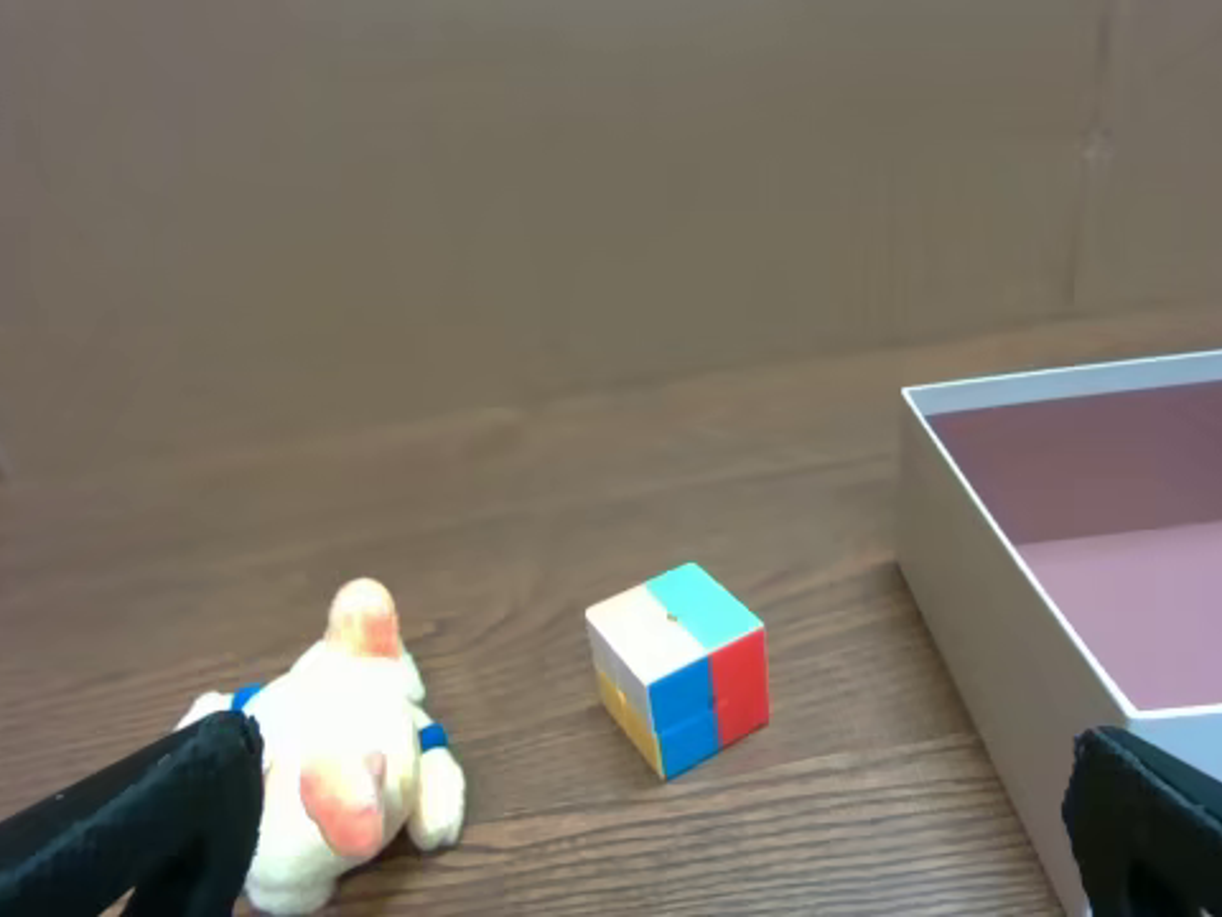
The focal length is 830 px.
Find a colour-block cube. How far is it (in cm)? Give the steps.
Position in the image: (675, 635)
Edge pixels: (638, 586), (728, 743)
Size in the image = √((728 − 638)² + (743 − 586)²) = 181 px
Physical size ≈ 6.6 cm
Depth = focal length × physical size / size in the image = 830 × 6.6 / 181 = 30.3 cm
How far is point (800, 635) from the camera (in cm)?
35.6
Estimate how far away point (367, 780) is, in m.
0.235
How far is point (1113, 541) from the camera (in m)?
0.389
